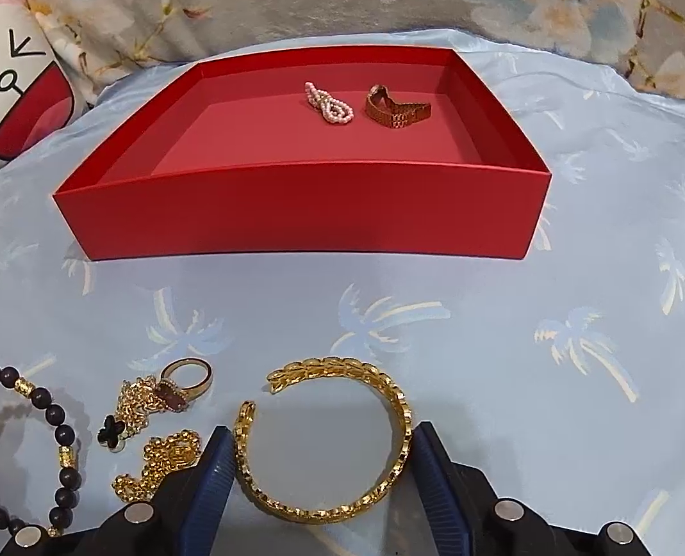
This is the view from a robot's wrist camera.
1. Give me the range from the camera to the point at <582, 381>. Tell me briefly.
About 13.3 centimeters from the camera.
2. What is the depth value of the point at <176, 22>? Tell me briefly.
Depth: 42.8 centimeters.
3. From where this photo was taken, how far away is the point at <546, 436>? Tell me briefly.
Around 11.8 centimeters.
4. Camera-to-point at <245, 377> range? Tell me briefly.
It's roughly 14.2 centimeters from the lens.
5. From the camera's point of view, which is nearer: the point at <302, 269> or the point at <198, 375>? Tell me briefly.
The point at <198, 375> is closer to the camera.
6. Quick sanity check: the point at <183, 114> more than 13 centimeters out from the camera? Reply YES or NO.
YES
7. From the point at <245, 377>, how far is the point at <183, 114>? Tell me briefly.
It's about 27.2 centimeters.
